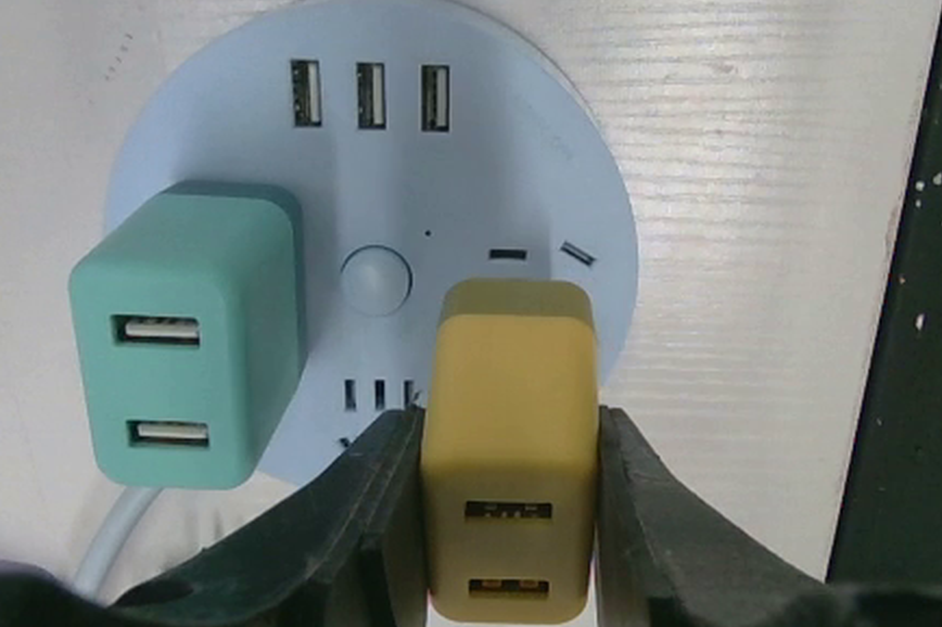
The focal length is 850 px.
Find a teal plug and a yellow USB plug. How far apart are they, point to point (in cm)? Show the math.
Teal plug: at (187, 333), depth ≈ 12.6 cm
Yellow USB plug: at (513, 448), depth ≈ 11.8 cm
Gap in the image plane ≈ 5.1 cm
Depth gap = 12.6 - 11.8 = 0.8 cm
Distance = sqrt(gap in the image plane^2 + depth gap^2) = sqrt(5.1^2 + 0.8^2) = 5.2 cm
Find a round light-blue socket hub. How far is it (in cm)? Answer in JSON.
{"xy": [522, 142], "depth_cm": 16.2}
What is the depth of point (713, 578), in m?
0.07
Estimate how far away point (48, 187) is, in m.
0.19
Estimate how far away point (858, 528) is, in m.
0.24
